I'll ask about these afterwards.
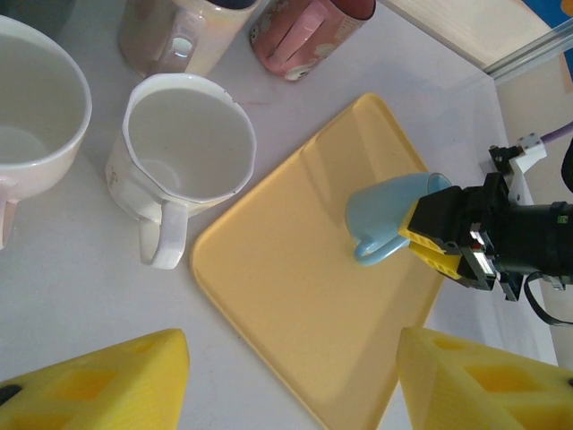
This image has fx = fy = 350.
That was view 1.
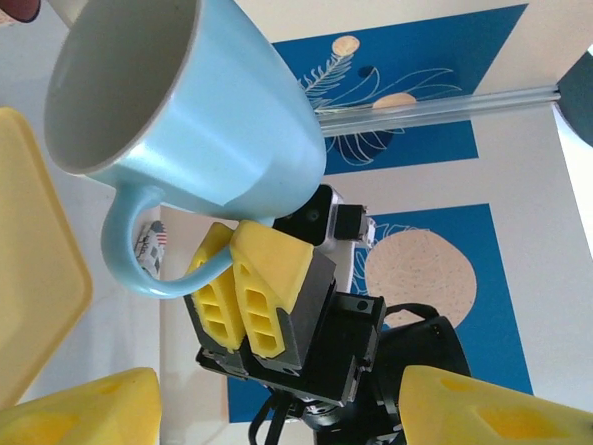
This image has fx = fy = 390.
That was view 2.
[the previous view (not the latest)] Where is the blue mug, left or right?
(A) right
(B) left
(A) right
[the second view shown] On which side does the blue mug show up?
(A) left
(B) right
(A) left
